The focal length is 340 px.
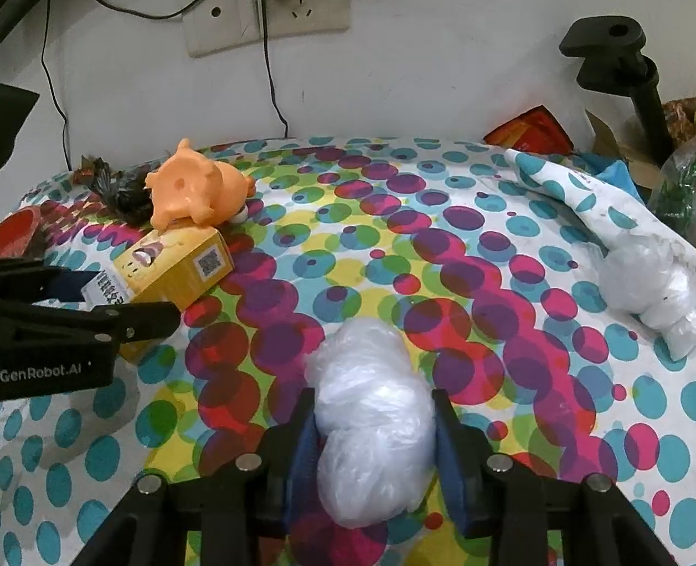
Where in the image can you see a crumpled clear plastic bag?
[371,423]

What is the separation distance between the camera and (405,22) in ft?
0.899

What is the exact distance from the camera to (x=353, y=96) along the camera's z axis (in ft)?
1.102

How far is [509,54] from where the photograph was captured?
0.941ft

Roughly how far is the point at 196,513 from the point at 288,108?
379 millimetres

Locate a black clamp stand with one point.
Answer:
[623, 68]

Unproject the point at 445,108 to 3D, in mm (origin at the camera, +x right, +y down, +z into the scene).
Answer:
(107, -201, 342)

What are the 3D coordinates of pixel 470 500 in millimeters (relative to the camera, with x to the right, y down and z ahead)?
(27, 48, 61)

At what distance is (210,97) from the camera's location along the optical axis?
329 mm

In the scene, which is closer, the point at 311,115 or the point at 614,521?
the point at 614,521

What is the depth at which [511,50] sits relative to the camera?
11.14 inches

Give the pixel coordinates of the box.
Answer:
(174, 262)

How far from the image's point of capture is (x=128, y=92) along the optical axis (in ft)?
1.010

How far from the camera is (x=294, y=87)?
32.6cm

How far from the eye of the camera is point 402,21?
27.3cm

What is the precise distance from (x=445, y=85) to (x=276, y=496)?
393mm

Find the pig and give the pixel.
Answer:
(191, 190)

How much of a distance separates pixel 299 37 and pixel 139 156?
25.7cm

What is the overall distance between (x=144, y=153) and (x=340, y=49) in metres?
0.280

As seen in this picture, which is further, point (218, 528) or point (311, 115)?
point (311, 115)
